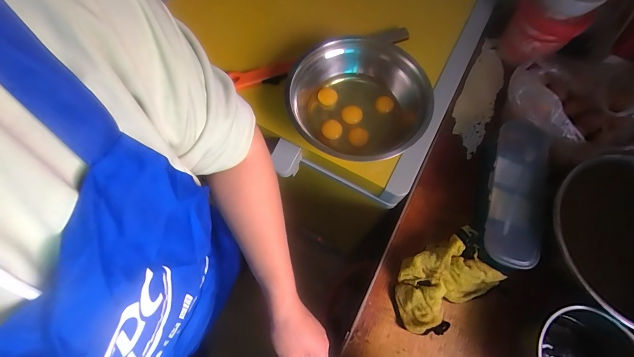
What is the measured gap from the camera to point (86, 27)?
16.8 centimetres

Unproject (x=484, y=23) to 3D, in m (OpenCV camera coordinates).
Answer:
(0.319, -0.296, 0.598)

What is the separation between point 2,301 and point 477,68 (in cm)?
79.9

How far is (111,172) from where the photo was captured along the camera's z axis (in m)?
0.201

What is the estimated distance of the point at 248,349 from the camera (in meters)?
1.168

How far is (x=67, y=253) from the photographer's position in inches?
7.14

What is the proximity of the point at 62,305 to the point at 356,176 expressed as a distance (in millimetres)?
440

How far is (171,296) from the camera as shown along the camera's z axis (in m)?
0.250

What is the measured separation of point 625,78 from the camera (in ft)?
1.675

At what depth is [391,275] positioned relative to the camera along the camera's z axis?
544 millimetres

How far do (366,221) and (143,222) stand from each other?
733 millimetres

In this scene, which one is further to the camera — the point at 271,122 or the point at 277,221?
the point at 271,122

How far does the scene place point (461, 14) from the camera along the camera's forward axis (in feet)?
2.722

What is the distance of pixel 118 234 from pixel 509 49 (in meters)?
0.766

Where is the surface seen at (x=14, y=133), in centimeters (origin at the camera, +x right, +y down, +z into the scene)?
(-15.3, -2.3, 16.2)

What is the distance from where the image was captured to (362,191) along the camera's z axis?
0.595m

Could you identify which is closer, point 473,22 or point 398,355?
point 398,355

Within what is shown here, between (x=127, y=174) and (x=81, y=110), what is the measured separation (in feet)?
0.158

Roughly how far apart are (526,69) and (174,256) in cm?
66.0

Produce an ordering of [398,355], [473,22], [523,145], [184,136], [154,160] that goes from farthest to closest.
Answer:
[473,22]
[523,145]
[398,355]
[184,136]
[154,160]

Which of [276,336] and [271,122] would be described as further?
[271,122]

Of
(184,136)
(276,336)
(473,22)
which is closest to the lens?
(184,136)

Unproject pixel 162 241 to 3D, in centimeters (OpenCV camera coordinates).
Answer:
(-11.5, 4.7, 23.8)
